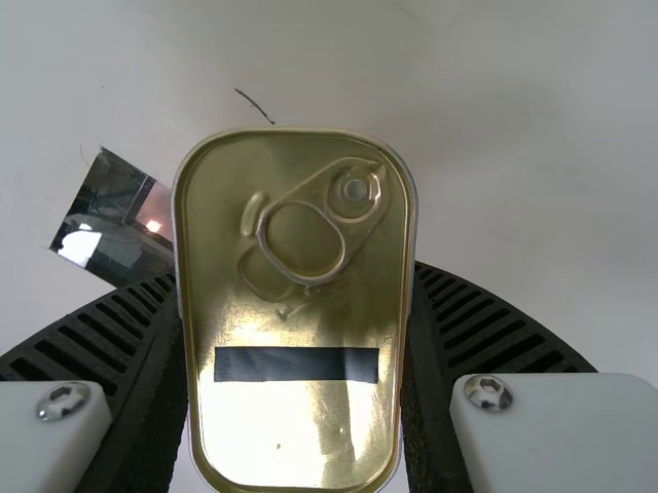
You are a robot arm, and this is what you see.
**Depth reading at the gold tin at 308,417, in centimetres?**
9.4 cm

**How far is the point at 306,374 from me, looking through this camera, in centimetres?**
9.2 cm

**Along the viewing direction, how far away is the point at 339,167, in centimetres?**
8.5 cm

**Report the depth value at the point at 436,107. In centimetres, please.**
18.0 cm

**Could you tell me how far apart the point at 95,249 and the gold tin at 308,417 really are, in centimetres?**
15.9 cm

